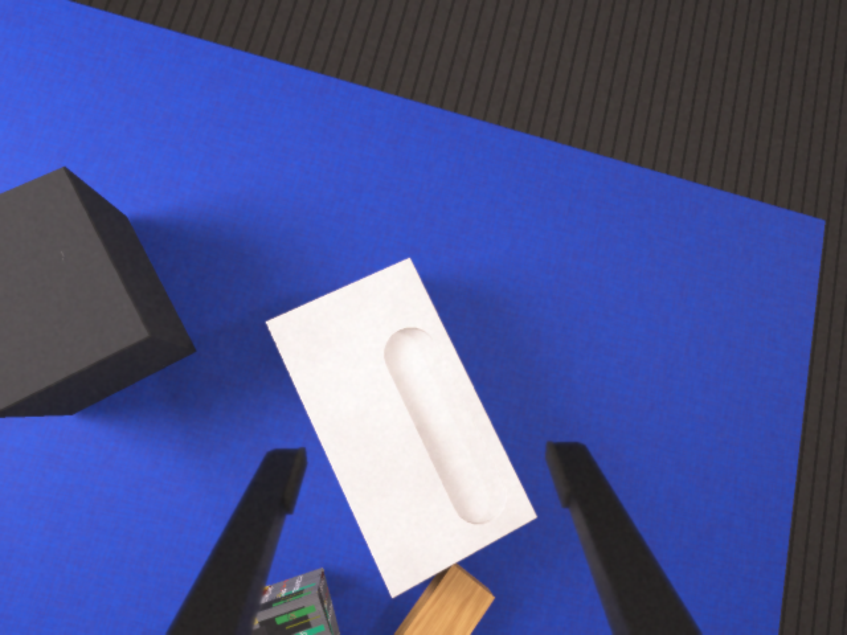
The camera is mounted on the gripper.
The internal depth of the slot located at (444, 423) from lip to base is 0.6 cm.
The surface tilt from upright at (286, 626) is 65 deg.
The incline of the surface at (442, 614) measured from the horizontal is 0 deg.
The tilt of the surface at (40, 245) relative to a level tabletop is 0 deg.
